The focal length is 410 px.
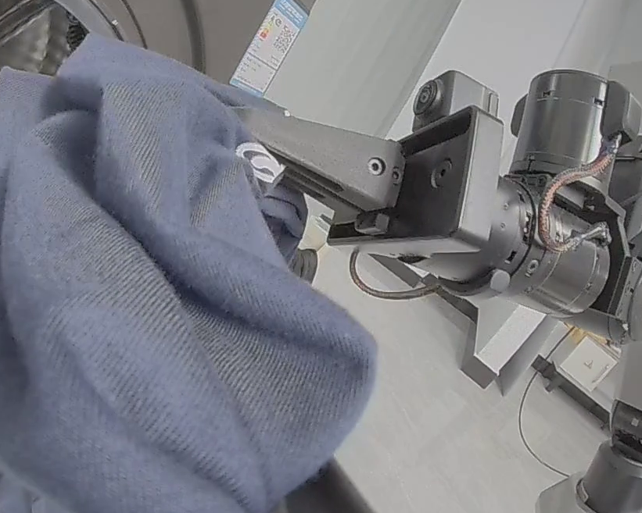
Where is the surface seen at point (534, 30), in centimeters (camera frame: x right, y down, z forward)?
(138.7, -130.7, 217.3)

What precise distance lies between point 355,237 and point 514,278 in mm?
80

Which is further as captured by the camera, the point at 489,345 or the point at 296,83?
the point at 489,345

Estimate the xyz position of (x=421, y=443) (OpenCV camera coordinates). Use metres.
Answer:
(0.317, 0.576, 1.238)

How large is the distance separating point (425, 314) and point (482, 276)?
2217 millimetres

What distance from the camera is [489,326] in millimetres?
2039

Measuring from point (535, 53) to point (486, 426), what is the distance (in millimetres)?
2061

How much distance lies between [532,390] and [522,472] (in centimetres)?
91.7

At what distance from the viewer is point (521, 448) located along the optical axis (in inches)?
63.72

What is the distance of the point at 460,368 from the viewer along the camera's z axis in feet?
6.378

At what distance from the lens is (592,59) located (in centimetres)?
218.1

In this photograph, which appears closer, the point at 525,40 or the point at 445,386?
the point at 445,386

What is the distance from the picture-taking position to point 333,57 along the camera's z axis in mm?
1506

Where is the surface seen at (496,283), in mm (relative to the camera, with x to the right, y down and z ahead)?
(82, 14, 190)

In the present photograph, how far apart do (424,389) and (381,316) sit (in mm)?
427

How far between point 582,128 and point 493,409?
1.862 meters

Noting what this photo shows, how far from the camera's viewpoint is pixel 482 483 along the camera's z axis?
125.2cm

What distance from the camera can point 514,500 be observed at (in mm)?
1281

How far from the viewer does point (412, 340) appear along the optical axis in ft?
6.217

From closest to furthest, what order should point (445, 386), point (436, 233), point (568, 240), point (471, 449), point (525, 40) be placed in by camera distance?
point (436, 233) < point (568, 240) < point (471, 449) < point (445, 386) < point (525, 40)

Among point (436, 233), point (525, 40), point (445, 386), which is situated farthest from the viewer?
point (525, 40)

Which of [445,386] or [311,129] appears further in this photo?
[445,386]

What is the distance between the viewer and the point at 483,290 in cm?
19.4
